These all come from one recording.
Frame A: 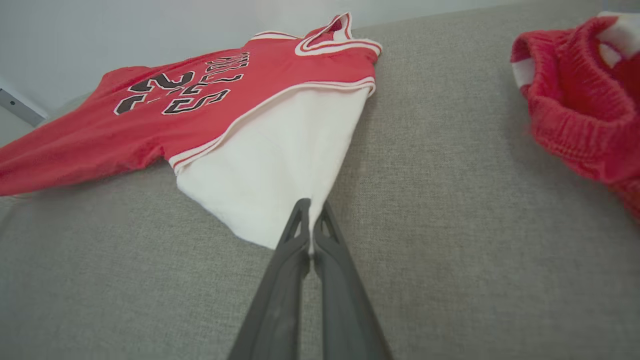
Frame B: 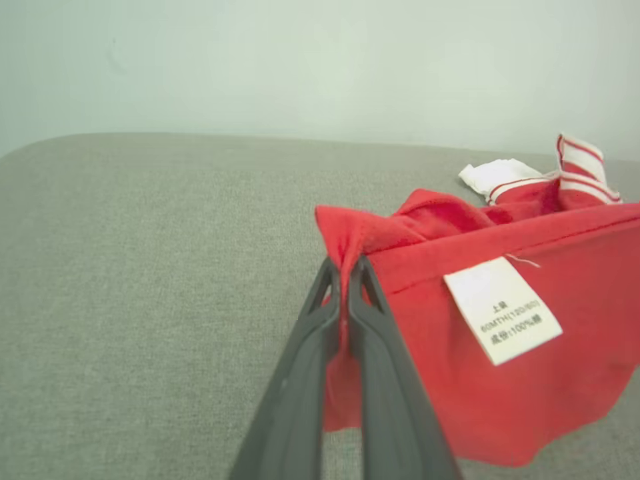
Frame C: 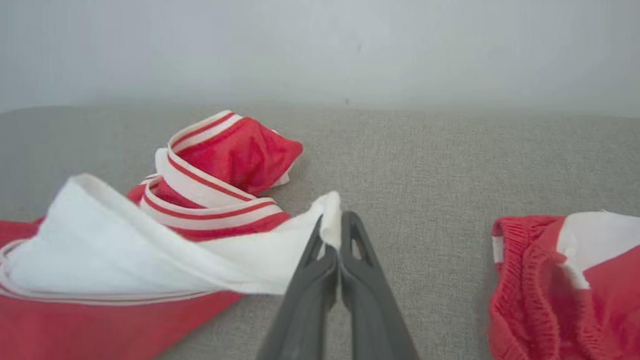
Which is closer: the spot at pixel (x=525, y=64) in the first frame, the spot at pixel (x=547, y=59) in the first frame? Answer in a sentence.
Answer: The closer one is the spot at pixel (x=547, y=59) in the first frame.
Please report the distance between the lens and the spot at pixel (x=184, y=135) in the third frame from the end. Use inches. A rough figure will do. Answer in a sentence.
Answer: That's 8 inches.
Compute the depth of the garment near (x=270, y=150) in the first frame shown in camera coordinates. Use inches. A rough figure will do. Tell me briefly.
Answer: Roughly 6 inches.
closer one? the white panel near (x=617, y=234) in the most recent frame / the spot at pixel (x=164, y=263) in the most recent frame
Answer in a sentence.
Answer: The spot at pixel (x=164, y=263) in the most recent frame is closer to the camera.
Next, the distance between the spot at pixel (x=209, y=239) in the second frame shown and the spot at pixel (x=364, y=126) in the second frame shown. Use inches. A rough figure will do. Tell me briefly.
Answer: Straight line: 15 inches.
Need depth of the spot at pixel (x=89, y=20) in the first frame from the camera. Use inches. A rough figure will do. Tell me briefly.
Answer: Roughly 19 inches.
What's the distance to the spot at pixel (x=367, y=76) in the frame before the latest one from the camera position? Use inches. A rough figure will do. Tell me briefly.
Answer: Roughly 19 inches from the viewpoint.
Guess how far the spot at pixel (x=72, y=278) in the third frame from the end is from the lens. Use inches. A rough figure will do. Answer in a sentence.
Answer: That's 7 inches.
